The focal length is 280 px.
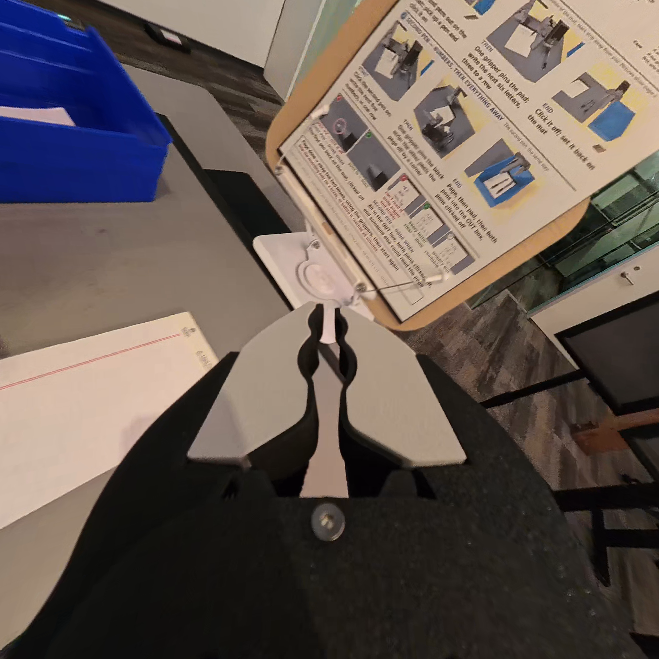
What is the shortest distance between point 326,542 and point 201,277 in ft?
1.290

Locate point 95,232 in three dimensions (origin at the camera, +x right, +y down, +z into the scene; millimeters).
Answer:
(-283, -117, 334)

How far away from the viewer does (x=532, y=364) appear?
8.841 feet

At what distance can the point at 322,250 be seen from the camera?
54.8cm

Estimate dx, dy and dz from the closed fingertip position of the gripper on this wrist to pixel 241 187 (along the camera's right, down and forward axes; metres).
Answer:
(-0.167, -0.261, 0.385)

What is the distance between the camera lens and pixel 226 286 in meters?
0.395

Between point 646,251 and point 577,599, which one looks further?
point 646,251

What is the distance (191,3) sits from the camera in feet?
6.977

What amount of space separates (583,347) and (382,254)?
0.752m

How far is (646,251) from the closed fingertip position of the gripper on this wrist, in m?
3.981

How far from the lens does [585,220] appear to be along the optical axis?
483.3 centimetres

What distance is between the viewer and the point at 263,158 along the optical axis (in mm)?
2030

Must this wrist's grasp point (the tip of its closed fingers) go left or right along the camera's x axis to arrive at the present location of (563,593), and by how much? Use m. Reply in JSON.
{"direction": "right", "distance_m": 0.037}

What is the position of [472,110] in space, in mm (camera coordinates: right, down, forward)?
(143, -218, 275)

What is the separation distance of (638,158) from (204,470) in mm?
378

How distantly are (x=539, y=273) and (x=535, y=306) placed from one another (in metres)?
1.581

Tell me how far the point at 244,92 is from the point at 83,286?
302.5cm

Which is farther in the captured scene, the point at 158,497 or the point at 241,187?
the point at 241,187

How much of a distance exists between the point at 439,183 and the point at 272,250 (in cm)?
28.6

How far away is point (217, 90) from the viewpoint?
221.4 centimetres

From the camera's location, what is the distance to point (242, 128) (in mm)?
2115

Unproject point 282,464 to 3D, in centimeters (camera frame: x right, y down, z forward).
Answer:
(-1.2, 3.3, 6.8)

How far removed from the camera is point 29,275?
0.277 m

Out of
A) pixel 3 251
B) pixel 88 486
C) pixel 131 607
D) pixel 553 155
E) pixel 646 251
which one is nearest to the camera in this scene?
pixel 131 607

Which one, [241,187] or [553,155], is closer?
[553,155]

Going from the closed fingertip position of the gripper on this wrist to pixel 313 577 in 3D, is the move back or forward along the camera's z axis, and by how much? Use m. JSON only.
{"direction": "back", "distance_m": 0.100}

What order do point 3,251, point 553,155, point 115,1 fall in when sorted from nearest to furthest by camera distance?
point 553,155 → point 3,251 → point 115,1
